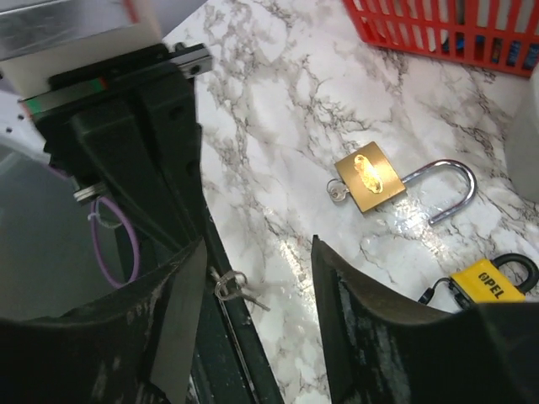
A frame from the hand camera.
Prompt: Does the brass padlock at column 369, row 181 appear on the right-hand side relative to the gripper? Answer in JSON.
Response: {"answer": true}

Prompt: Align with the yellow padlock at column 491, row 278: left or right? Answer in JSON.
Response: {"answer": "right"}

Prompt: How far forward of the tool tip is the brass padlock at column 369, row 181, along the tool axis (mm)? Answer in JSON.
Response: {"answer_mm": 161}

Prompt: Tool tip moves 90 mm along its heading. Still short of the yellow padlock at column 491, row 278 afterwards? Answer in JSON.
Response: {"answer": false}

